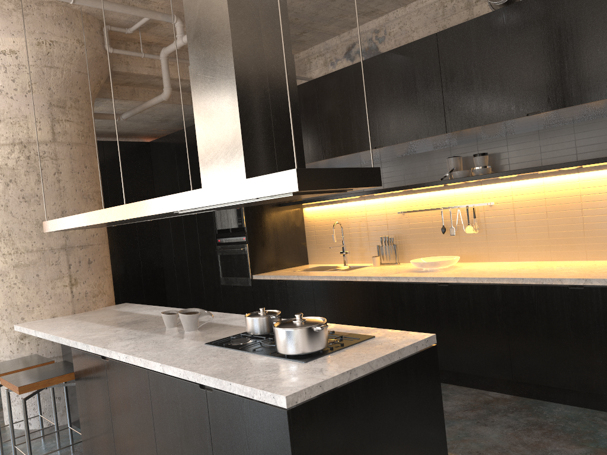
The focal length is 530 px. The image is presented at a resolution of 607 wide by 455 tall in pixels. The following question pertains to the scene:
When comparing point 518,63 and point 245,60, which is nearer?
point 245,60

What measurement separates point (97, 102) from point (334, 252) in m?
3.38

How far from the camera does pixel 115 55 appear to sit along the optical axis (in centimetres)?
546

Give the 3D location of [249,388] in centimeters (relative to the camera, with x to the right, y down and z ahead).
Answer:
(-21, 64, 208)

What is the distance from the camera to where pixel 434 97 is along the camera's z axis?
14.7 feet

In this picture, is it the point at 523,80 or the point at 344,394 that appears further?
the point at 523,80

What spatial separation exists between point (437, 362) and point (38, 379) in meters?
2.65

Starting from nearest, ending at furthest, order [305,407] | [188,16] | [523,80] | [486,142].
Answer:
[305,407] < [188,16] < [523,80] < [486,142]

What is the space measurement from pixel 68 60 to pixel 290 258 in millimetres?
3561

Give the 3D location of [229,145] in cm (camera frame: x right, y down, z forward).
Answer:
(-36, -39, 251)

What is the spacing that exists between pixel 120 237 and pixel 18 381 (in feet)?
14.1

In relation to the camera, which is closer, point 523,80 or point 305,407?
point 305,407

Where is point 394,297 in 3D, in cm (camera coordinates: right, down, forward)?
(86, 66, 496)

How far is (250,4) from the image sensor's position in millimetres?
2530

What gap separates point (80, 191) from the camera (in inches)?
191

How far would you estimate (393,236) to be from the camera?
20.2 ft

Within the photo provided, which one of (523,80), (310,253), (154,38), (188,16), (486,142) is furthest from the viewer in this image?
(310,253)

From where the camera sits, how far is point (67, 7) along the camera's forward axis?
4.62m

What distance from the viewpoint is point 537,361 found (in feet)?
13.2

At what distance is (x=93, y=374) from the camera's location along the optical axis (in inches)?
128

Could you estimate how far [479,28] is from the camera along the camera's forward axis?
412cm

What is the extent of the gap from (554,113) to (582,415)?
219 centimetres

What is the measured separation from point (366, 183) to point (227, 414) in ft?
3.83
